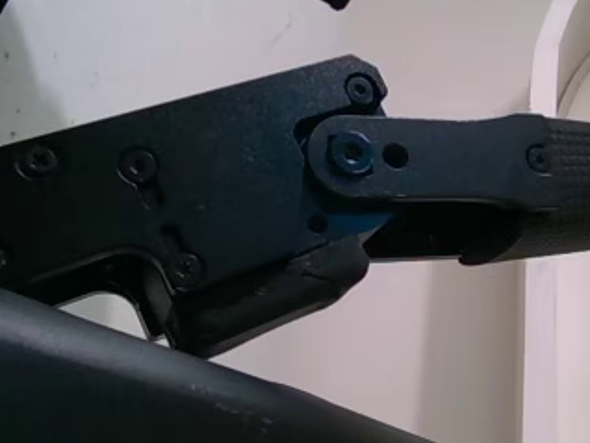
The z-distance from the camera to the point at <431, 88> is 120.1 centimeters.
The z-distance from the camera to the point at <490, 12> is 124.6 centimeters.
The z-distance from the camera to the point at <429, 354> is 100.1 centimeters.
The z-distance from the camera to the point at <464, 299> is 103.2 centimeters.
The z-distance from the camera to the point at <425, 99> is 119.5 centimeters.
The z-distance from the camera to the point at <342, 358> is 102.3 centimeters.
